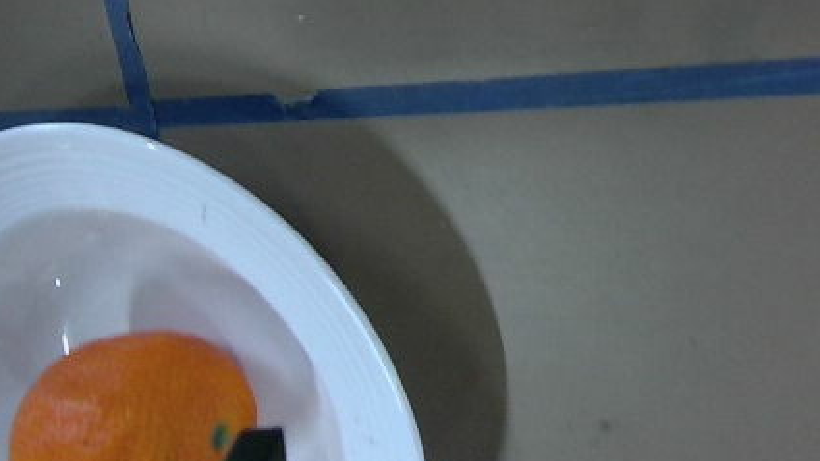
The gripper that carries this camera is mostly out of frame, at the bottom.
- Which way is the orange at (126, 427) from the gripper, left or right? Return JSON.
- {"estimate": "left"}
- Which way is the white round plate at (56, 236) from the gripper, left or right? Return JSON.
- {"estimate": "left"}
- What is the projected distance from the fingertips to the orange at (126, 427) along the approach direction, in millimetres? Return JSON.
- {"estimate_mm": 112}
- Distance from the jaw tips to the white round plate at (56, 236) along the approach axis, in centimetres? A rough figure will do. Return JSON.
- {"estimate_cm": 16}
